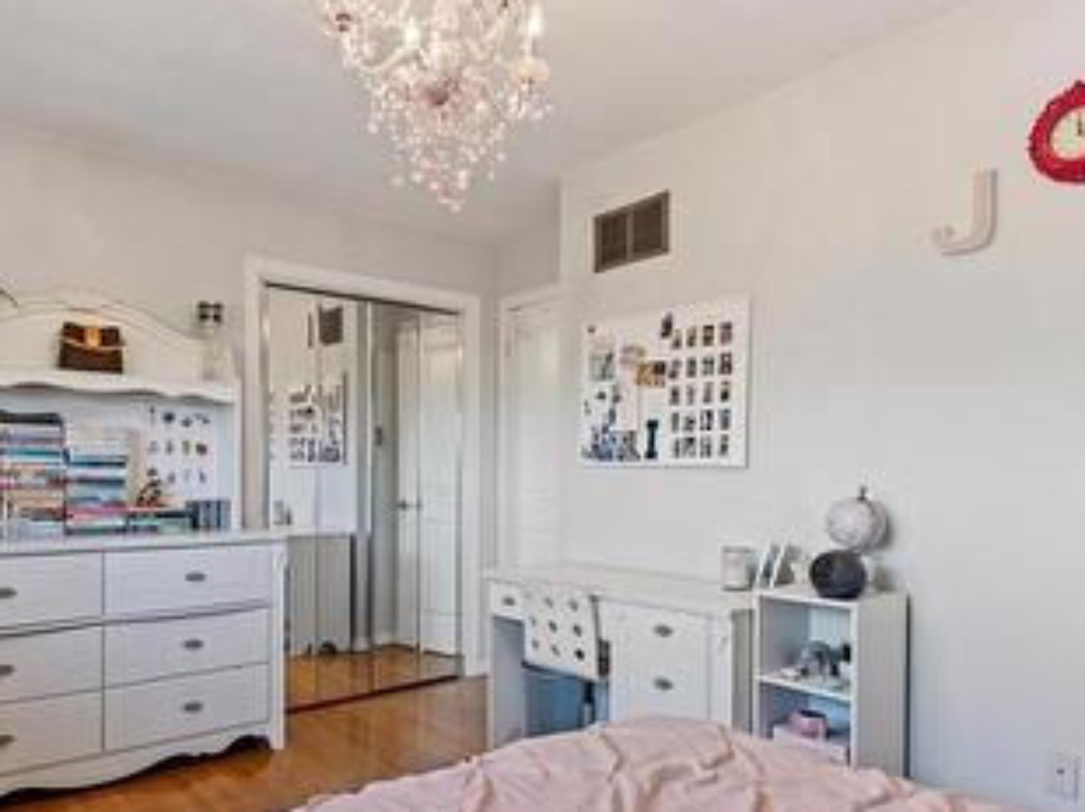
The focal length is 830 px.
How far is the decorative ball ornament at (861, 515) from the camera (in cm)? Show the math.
Edges: (864, 485), (865, 554)
Real span ≈ 21.3 cm
Span in the image = √((865 - 864)² + (554 - 485)²) = 69 px
Distance from the camera = focal length · real span / span in the image = 830 · 21.3 / 69 = 256.2 cm
